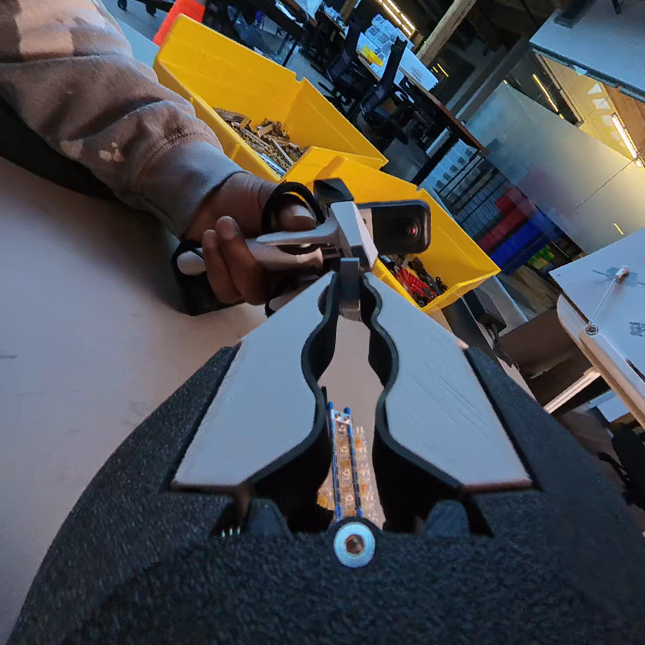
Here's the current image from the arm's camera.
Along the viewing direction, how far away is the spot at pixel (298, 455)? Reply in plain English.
In this image, the depth of the spot at pixel (298, 455) is roughly 0.069 m.
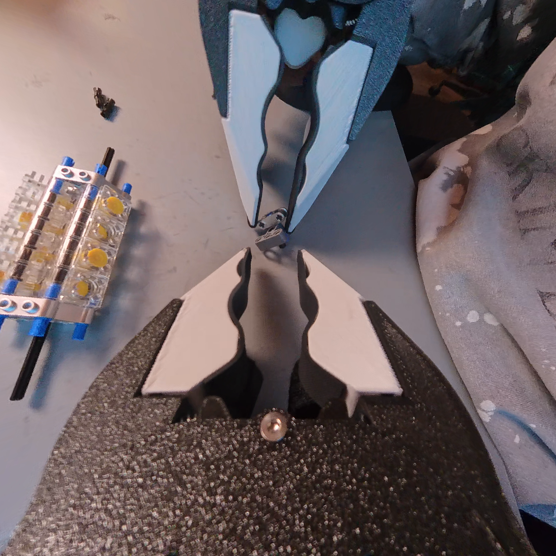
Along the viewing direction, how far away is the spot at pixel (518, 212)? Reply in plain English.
In this image, the depth of the spot at pixel (518, 212) is roughly 0.162 m.
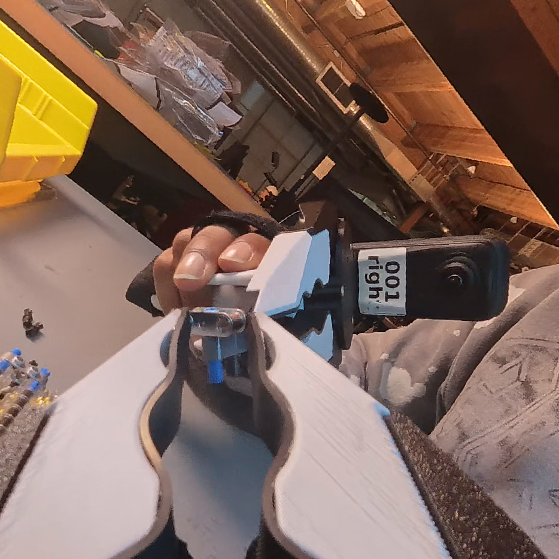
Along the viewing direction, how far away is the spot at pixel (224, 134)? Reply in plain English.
In this image, the depth of the spot at pixel (224, 134) is roughly 0.733 m.
